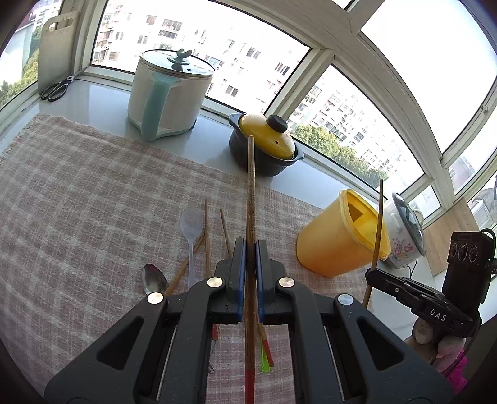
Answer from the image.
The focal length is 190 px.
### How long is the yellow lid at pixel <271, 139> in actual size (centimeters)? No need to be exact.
14 cm

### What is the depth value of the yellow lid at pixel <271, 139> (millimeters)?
382 mm

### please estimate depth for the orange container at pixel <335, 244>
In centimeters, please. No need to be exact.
28 cm

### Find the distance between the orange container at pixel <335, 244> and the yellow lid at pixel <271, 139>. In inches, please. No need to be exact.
9 in

